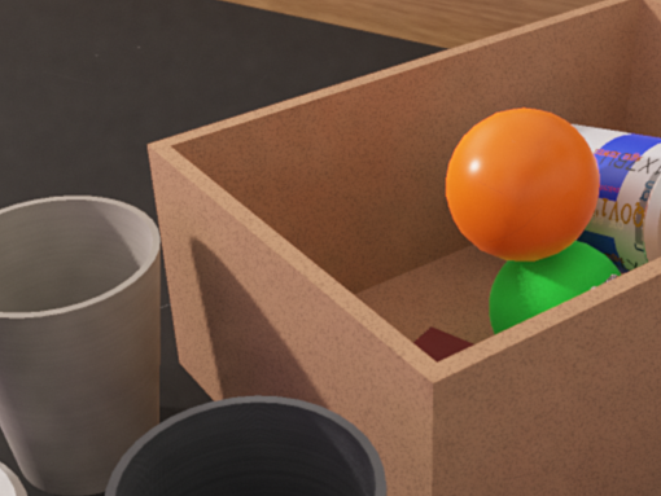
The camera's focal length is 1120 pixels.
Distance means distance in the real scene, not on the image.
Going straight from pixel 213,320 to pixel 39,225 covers 3.3 inches.
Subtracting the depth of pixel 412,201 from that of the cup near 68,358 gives -6.2 inches.
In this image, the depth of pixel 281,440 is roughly 14.1 inches.
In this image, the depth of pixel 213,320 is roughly 19.3 inches.
